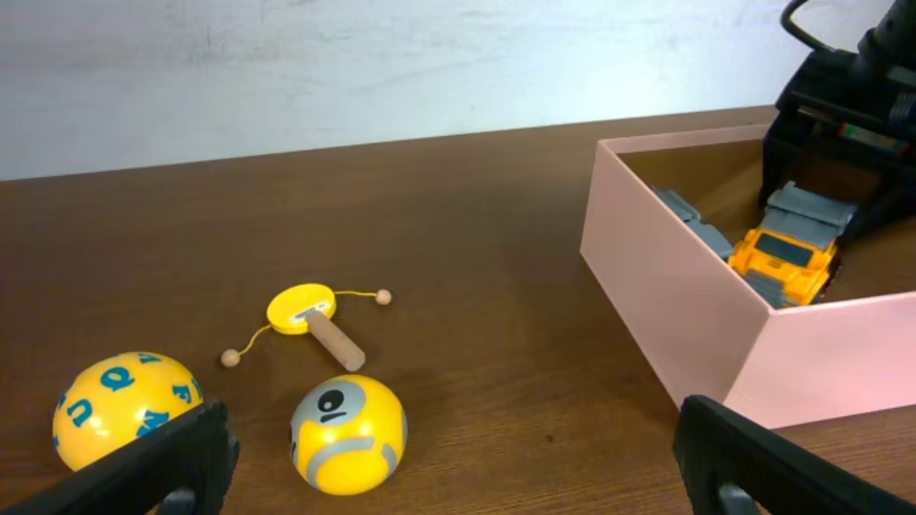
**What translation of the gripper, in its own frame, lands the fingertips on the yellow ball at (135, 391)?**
Move the gripper 0.157 m to the left, 0.084 m down and 0.101 m forward.

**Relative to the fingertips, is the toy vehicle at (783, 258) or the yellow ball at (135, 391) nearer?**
Looks like the yellow ball.

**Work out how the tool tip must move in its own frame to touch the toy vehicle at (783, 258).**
Measured from the fingertips in the end effector's frame, the toy vehicle at (783, 258) lies 0.207 m to the right, 0.057 m down and 0.195 m forward.

